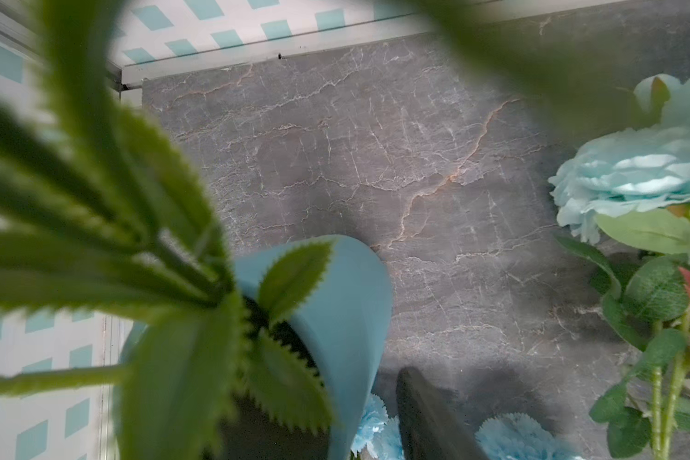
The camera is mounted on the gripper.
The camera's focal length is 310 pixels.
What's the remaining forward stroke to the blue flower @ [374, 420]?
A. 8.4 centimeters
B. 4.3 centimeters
A. 8.4 centimeters
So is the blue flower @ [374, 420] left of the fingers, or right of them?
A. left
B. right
B. right
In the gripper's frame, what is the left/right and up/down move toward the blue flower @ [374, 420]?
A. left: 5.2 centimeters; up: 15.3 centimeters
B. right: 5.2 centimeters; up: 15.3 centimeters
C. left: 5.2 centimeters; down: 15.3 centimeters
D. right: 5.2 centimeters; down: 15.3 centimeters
D. right: 5.2 centimeters; down: 15.3 centimeters
